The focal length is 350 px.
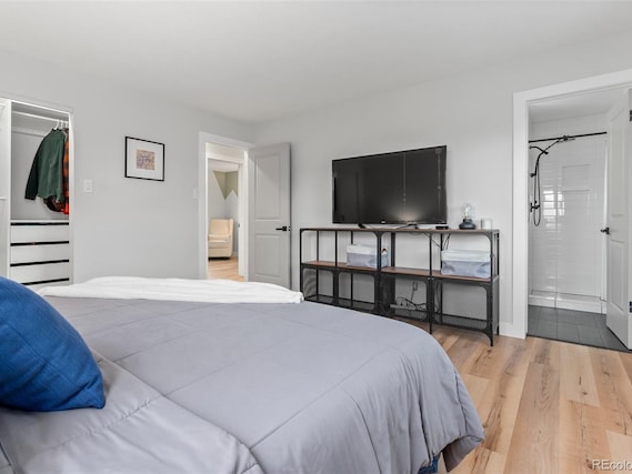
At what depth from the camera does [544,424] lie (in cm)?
173

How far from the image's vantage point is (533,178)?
4.30m

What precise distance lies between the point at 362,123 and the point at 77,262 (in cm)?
314

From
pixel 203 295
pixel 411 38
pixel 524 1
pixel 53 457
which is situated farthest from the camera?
pixel 411 38

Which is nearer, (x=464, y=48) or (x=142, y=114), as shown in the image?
(x=464, y=48)

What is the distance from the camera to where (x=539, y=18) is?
241 centimetres

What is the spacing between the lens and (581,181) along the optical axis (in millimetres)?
4057

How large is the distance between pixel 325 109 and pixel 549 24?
226 cm

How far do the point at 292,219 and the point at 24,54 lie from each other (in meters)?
2.95

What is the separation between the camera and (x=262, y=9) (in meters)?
2.25

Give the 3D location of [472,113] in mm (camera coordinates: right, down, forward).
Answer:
(1433, -1130, 3254)

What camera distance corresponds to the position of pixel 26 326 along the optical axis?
25.9 inches

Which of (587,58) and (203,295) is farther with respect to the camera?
(587,58)

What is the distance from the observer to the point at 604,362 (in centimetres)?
249

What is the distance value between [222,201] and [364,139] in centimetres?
603

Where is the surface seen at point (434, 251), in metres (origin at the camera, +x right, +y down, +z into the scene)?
(1.16, 0.14, 3.47)

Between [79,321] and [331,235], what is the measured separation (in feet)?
10.0

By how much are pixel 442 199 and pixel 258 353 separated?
2.70 metres

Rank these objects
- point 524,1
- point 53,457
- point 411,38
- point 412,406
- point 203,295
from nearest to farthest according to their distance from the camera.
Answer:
point 53,457 → point 412,406 → point 203,295 → point 524,1 → point 411,38

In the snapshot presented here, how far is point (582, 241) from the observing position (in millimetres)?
4069

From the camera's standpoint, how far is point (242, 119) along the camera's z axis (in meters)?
4.59

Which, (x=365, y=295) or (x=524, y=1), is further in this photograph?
(x=365, y=295)

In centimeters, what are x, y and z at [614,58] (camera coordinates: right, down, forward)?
(223, -133, 267)
